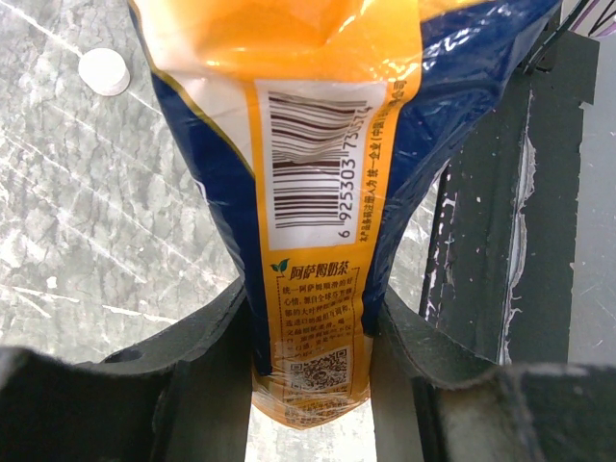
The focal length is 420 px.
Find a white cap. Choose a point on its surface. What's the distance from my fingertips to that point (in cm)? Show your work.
Where the fingertips would meet: at (316, 282), depth ~ 14.9 cm
White cap: at (104, 71), depth ~ 29.8 cm
Forward = object depth - fingertip depth = 29.8 - 14.9 = 14.9 cm
Right of the fingertips ~ -16.0 cm
Down from the fingertips ~ -13.5 cm
Distance = sqrt(forward**2 + right**2 + down**2) = sqrt(14.9**2 + (-16.0)**2 + (-13.5)**2) = 25.7 cm
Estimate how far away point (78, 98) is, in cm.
30.3
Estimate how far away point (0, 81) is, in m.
0.297
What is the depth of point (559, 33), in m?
0.361
